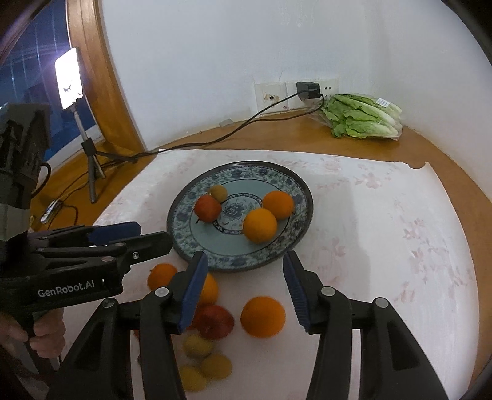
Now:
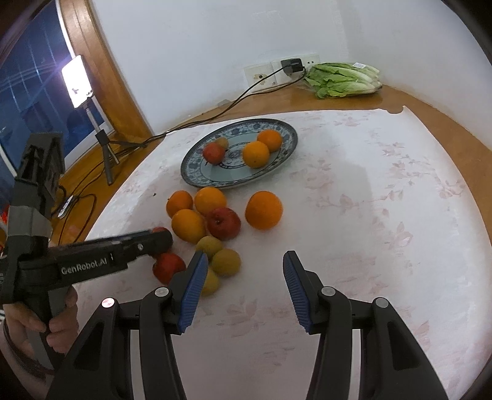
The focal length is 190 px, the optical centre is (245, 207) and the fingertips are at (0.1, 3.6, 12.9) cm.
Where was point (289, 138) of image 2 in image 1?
[302, 203]
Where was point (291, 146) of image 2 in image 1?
[303, 216]
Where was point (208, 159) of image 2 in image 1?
[200, 217]
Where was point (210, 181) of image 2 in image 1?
[200, 248]
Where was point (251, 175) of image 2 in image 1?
[251, 253]
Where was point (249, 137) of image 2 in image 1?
[252, 185]
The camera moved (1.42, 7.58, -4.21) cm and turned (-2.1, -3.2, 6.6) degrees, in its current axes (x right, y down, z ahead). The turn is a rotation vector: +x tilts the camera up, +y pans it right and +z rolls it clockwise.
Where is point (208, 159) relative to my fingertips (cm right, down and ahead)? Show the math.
In image 1: (200, 217)
Lens distortion: small
With the camera's turn undone = (200, 217) rotated by (2.1, 3.2, -6.6) degrees = (212, 214)
Shift in y = 214 - 159 = 55 px
Pixels from centre = 214 - 207 = 7 px
Depth = (focal length * move down - pixels from centre * move ahead) / shift = (190 * 7.58 - 7 * (-4.21)) / 55 = (1440.2 - (-29.47)) / 55 = 1469.67 / 55 = 26.7 cm
Right of the camera: about -5.4 cm
Down from the camera: about -6.9 cm
Offset = (right, down, depth) - fingertips = (-5.4, -6.9, 26.7) - (0.1, 3.6, 12.9) = (-5.5, -10.5, 13.8) cm
Would closing now pinch that exact spot? no
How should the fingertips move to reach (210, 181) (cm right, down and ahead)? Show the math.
In image 1: (200, 248)
Lens distortion: small
With the camera's turn undone = (200, 248) rotated by (2.1, 3.2, -6.6) degrees = (216, 245)
Shift in y = 245 - 181 = 64 px
Pixels from centre = 245 - 207 = 38 px
Depth = (focal length * move down - pixels from centre * move ahead) / shift = (190 * 7.58 - 38 * (-4.21)) / 64 = (1440.2 - (-159.98)) / 64 = 1600.18 / 64 = 25.0 cm
Right of the camera: about -4.8 cm
Down from the camera: about -3.5 cm
Offset = (right, down, depth) - fingertips = (-4.8, -3.5, 25.0) - (0.1, 3.6, 12.9) = (-4.9, -7.1, 12.1) cm
Would closing now pinch that exact spot? no
